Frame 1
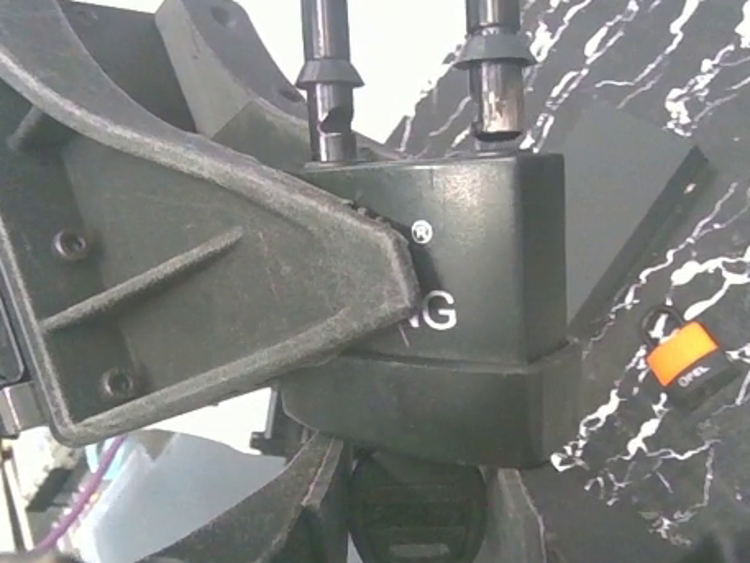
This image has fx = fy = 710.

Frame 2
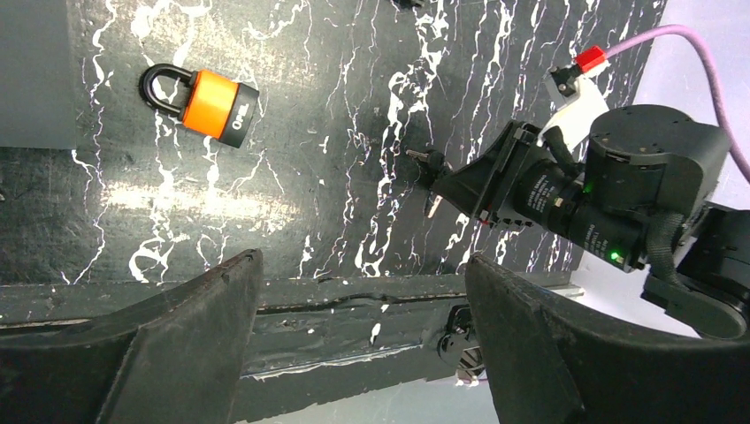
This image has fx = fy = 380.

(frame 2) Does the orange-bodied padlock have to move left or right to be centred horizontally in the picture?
right

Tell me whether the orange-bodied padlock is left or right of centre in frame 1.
right

